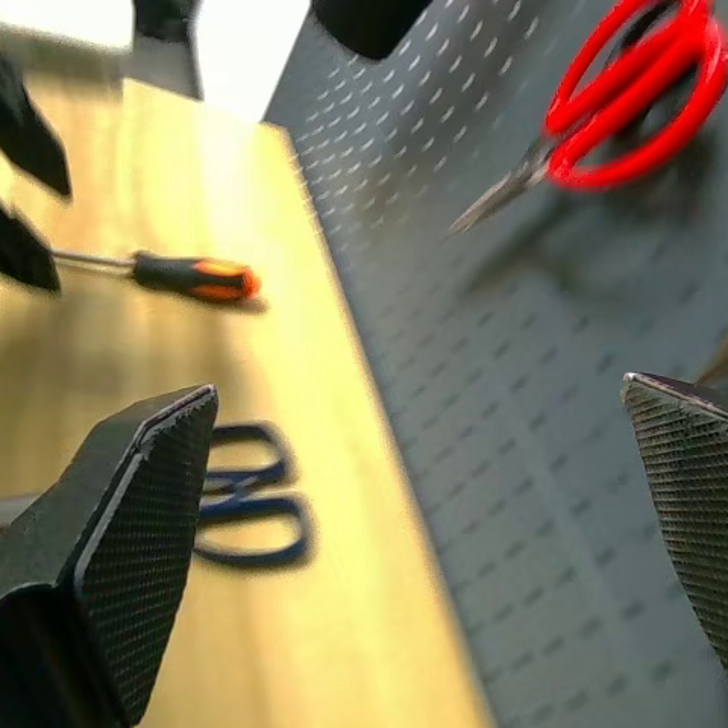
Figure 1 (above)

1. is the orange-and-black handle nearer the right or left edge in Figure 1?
left
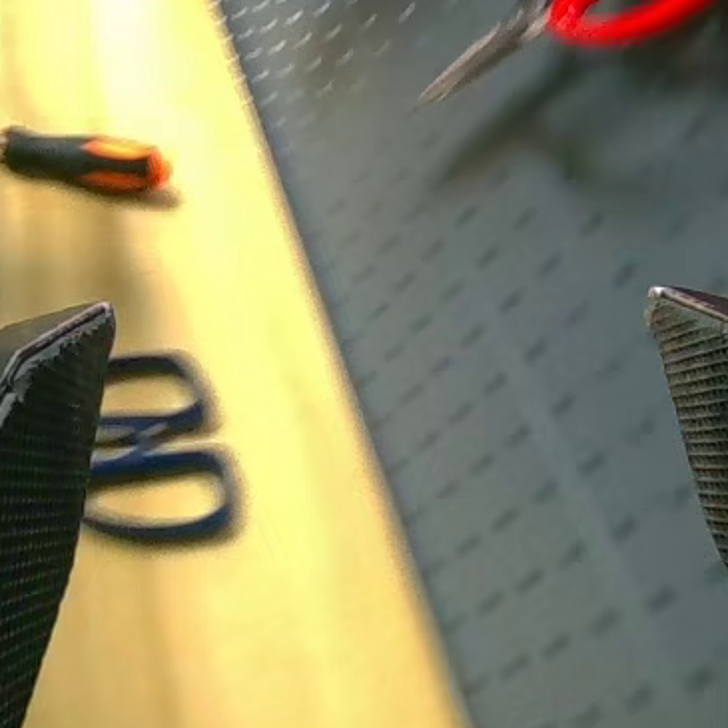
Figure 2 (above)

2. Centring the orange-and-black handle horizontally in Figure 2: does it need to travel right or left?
right
